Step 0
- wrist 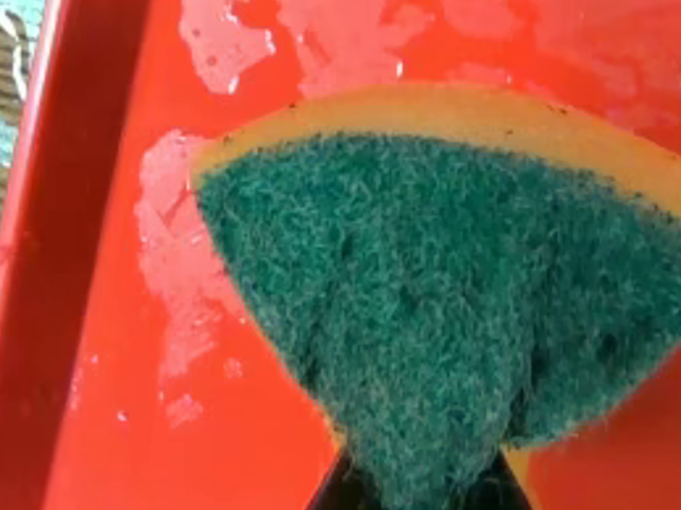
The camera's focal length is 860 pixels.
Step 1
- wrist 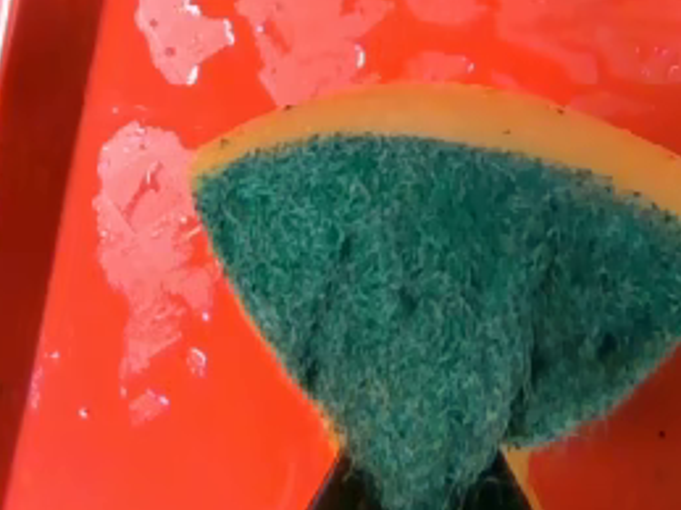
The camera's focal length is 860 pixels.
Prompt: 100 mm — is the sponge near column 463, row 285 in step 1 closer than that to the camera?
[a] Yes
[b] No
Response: [a] Yes

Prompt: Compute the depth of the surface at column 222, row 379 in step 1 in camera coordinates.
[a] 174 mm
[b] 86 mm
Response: [a] 174 mm

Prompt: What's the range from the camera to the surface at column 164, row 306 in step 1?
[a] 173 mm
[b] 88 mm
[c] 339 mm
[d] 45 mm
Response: [a] 173 mm

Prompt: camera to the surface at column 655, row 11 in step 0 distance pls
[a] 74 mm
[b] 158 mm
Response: [b] 158 mm

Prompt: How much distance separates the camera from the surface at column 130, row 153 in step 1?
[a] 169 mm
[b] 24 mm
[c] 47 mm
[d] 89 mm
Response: [a] 169 mm

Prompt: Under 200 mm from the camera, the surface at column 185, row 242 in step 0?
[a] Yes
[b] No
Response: [a] Yes

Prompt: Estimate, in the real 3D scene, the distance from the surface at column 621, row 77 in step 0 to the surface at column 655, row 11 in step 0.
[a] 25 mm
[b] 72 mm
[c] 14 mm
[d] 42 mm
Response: [c] 14 mm

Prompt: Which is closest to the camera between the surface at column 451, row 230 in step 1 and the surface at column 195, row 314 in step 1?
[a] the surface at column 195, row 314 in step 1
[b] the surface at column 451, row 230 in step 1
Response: [b] the surface at column 451, row 230 in step 1

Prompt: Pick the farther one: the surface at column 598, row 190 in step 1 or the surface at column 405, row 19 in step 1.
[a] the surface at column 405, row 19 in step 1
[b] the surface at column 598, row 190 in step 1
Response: [a] the surface at column 405, row 19 in step 1

